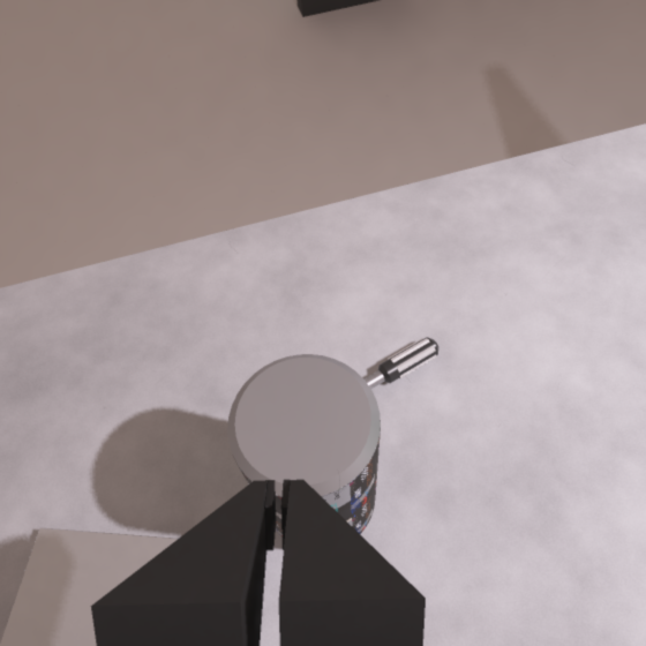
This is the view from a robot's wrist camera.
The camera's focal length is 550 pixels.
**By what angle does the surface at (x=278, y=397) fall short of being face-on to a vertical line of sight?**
About 0 degrees.

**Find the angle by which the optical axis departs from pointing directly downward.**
About 33 degrees.

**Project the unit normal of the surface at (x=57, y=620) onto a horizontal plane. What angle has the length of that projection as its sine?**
About 0 degrees.

